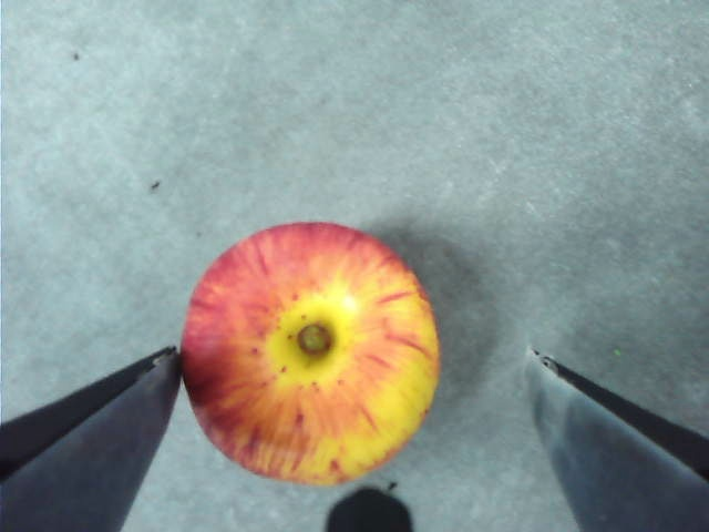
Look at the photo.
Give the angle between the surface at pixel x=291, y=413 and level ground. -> Approximately 1°.
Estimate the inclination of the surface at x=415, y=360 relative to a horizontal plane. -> Approximately 28°.
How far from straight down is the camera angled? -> Approximately 12°.
